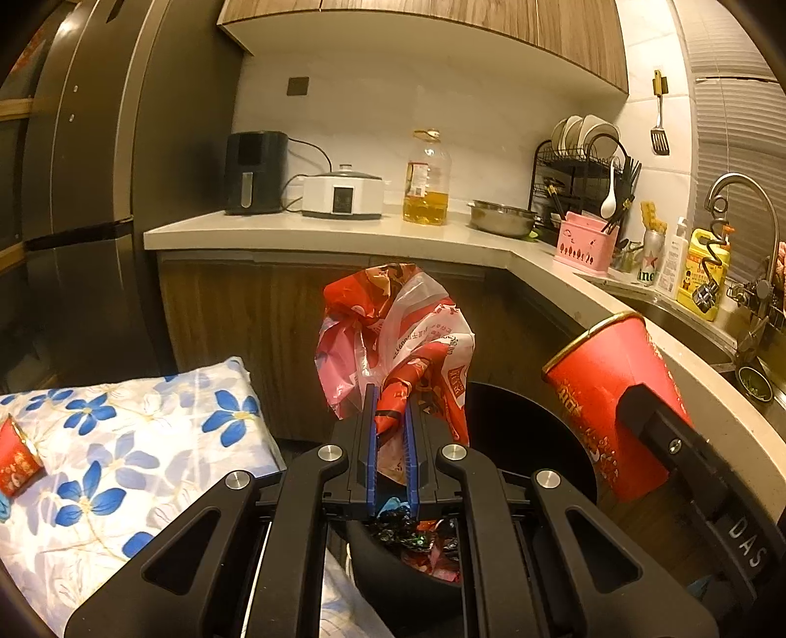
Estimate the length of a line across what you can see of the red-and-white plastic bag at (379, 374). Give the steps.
True size ~ 7.5 cm
Opposite edges: (330, 405), (466, 323)
Size in pixels = sqrt((466 - 330)**2 + (405 - 323)**2) = 159 px
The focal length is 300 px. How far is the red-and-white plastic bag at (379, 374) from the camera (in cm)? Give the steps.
Distance = focal length * true size / size in pixels = 300 * 7.5 / 159 = 14.2 cm
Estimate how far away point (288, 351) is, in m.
0.79
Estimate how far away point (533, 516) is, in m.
0.06
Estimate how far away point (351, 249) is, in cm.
67.7
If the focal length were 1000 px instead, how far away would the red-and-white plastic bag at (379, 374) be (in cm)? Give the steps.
Distance = focal length * true size / size in pixels = 1000 * 7.5 / 159 = 47.2 cm
